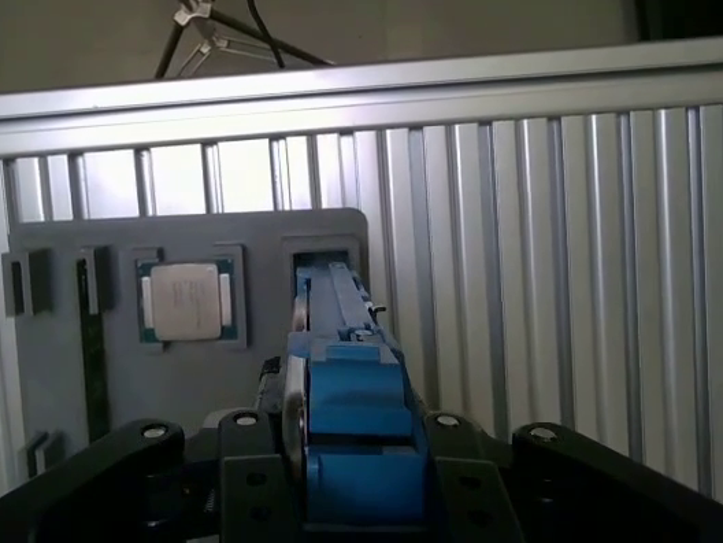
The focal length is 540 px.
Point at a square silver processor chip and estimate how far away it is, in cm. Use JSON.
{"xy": [185, 290], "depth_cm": 29.4}
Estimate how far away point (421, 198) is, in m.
0.312
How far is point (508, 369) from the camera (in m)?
0.316
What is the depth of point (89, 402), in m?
0.291
